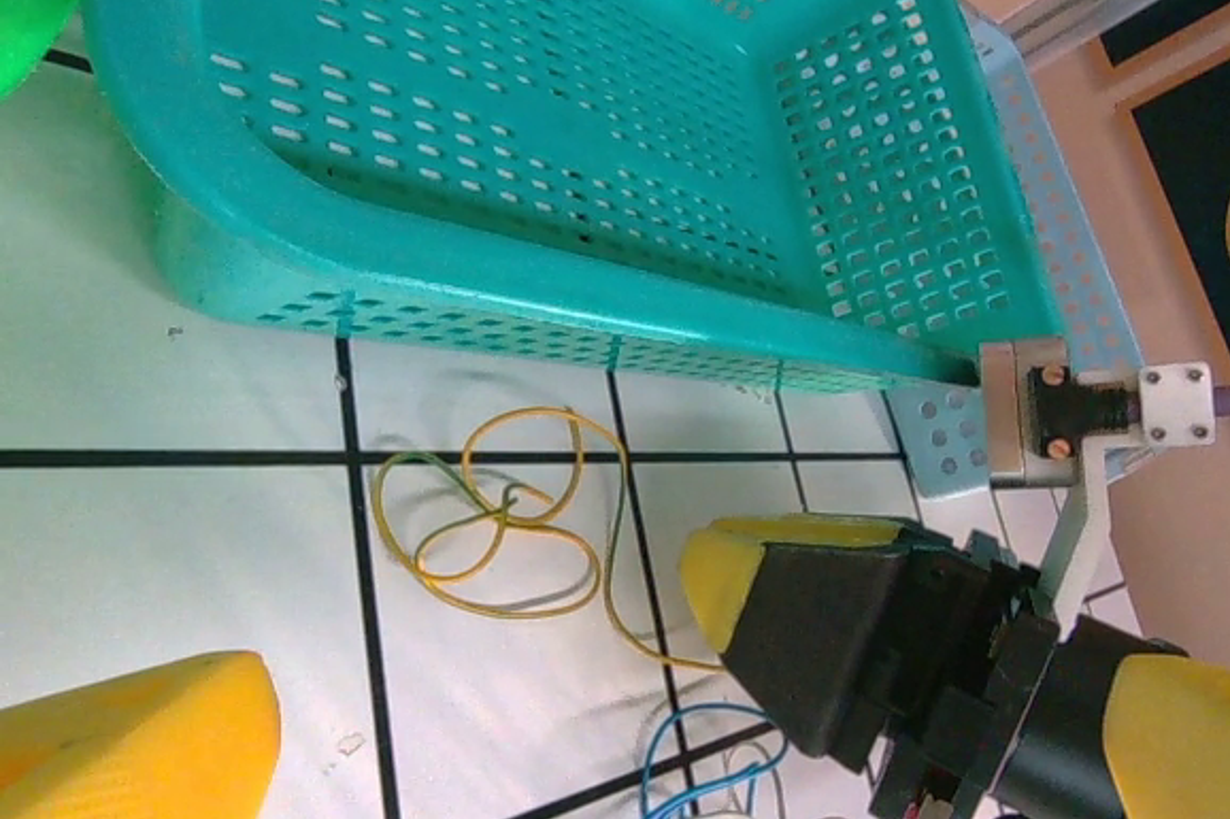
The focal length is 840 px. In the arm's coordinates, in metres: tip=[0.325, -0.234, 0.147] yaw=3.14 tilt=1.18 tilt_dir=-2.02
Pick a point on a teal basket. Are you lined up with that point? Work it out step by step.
Teal basket: at (607, 120)
Where the gripper would land if lowered straight down: (217, 777)
Gap right in the picture: about 0.082 m
Gap up in the picture: about 0.251 m
Picture right, in the arm's axes = (cos(yaw), sin(yaw)) = (cos(3.14), sin(3.14)) = (-1.000, 0.002)
Picture up, in the arm's axes = (-sin(yaw), cos(yaw)) = (-0.002, -1.000)
Move = gap right * picture right + gap up * picture up = 0.082 * (-1.000, 0.002) + 0.251 * (-0.002, -1.000) = (-0.083, -0.251) m
Goal = tip + move = (0.325, -0.234) + (-0.083, -0.251) = (0.242, -0.485) m
Distance to move = sqrt((-0.083)^2 + (-0.251)^2) = 0.264 m
Lined up (within 0.02 m)? 0.264 >= 0.02, so no
